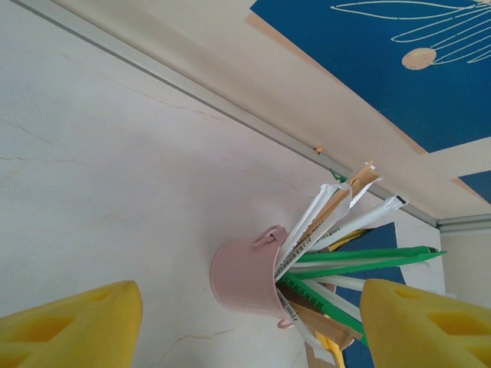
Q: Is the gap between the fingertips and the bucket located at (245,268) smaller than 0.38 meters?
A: Yes
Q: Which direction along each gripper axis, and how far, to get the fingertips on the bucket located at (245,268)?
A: 0.003 meters to the left; 0.145 meters down; 0.177 meters forward
